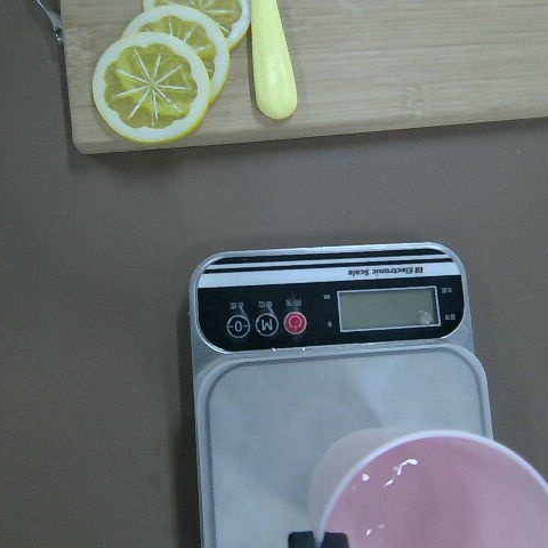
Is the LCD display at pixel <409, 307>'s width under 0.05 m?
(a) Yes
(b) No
(a)
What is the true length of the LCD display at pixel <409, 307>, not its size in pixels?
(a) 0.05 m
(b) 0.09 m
(a)
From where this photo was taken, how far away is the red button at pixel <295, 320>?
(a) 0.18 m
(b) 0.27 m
(b)
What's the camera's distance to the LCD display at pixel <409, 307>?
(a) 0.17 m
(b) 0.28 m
(b)
